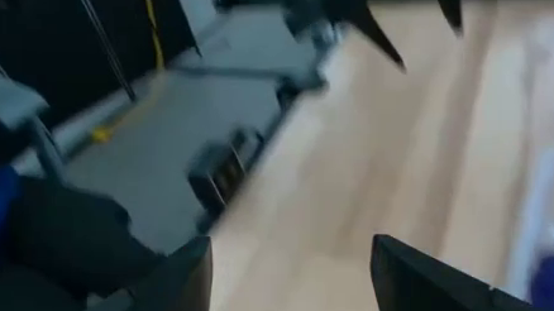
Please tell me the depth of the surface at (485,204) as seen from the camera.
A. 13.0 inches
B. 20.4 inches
A.
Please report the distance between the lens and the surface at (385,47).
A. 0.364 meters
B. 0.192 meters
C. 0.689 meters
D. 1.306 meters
A.
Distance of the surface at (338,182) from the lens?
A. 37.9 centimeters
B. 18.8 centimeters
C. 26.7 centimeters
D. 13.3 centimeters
A.
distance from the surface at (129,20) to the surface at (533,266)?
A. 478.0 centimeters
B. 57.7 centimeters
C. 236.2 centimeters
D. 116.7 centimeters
C.
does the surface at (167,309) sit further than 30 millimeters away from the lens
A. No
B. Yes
B.
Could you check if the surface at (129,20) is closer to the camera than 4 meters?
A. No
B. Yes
B.
